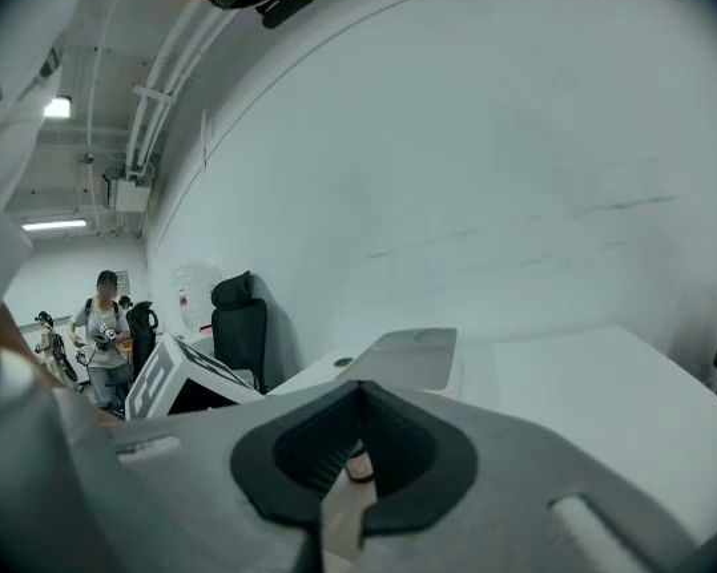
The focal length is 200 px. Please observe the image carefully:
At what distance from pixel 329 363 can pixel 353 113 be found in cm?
88.1

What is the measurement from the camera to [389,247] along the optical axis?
0.615 metres

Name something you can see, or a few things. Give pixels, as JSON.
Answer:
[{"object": "bottle", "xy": [361, 465]}]

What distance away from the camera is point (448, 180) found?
0.495m

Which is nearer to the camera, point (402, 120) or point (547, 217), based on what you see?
point (547, 217)

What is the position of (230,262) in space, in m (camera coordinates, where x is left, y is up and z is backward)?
(0.771, 0.141, -1.096)

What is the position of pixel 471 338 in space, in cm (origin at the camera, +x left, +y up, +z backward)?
(-32.6, -15.2, -52.7)

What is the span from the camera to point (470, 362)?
0.434 metres

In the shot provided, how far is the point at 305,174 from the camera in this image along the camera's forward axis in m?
0.732

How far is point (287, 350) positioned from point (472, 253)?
0.884m

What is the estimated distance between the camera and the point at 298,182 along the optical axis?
2.473 feet

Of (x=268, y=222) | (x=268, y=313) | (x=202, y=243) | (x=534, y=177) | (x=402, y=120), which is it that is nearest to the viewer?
(x=534, y=177)

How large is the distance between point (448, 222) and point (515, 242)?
0.616 ft

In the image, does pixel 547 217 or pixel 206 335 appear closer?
pixel 547 217

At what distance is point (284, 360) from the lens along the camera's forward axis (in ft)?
3.175

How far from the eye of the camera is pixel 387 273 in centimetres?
62.8

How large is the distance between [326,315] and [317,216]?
0.387m

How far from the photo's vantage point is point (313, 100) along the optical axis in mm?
663
